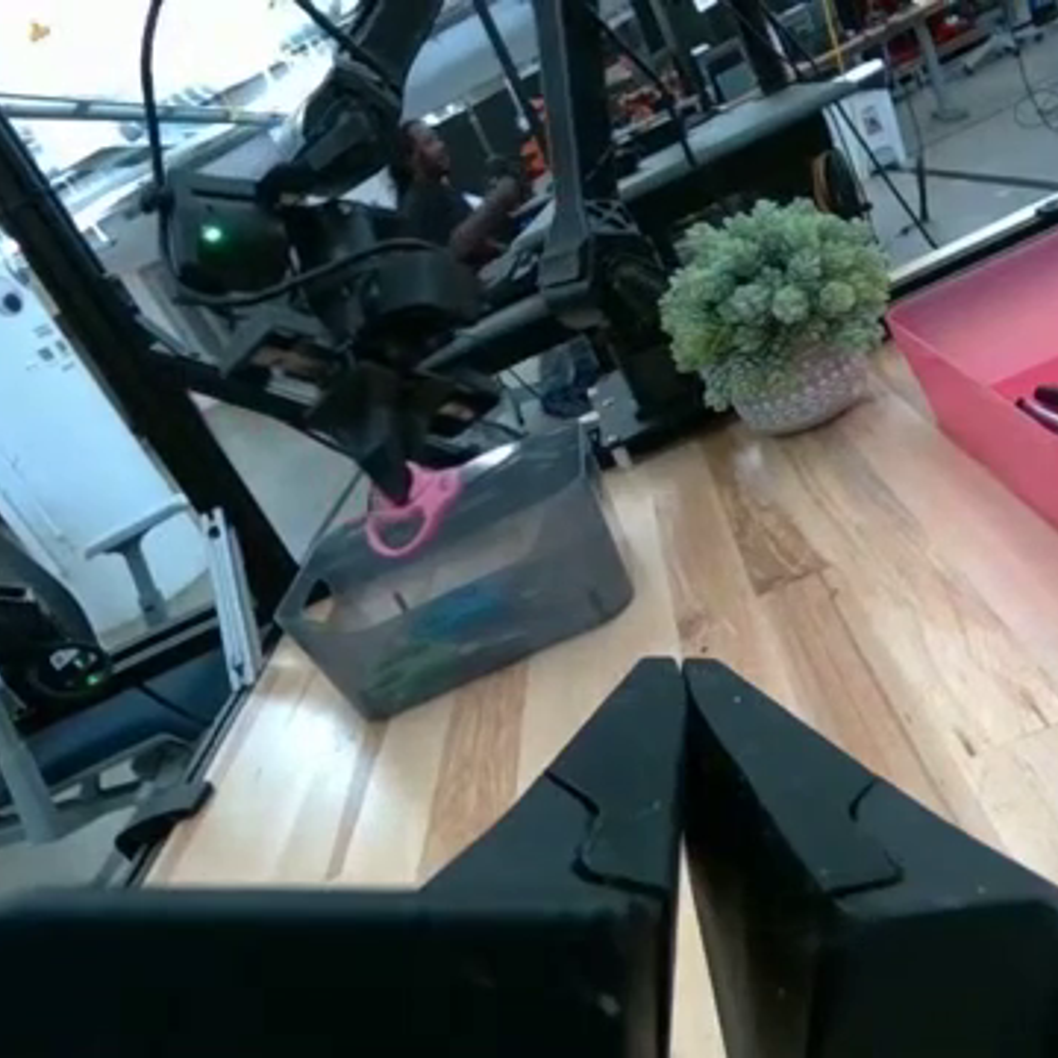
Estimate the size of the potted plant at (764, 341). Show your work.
Physical size ≈ 13.7 cm
Opposite edges: (740, 418), (808, 205)
Size in pixels = √((808 − 740)² + (418 − 205)²) = 224 px
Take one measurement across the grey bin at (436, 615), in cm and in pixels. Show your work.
Physical size ≈ 19.0 cm
Opposite edges: (301, 647), (602, 512)
Size in pixels = √((602 − 301)² + (647 − 512)²) = 330 px
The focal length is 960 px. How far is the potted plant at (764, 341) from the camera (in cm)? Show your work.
Depth = focal length × physical size / size in pixels = 960 × 13.7 / 224 = 58.7 cm
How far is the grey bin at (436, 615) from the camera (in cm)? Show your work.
Depth = focal length × physical size / size in pixels = 960 × 19.0 / 330 = 55.3 cm
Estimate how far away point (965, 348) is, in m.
0.567
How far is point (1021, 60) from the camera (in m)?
5.823
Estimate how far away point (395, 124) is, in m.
0.589
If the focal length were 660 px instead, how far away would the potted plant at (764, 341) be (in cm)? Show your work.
Depth = focal length × physical size / size in pixels = 660 × 13.7 / 224 = 40.4 cm
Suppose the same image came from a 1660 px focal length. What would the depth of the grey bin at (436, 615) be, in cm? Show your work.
Depth = focal length × physical size / size in pixels = 1660 × 19.0 / 330 = 95.6 cm
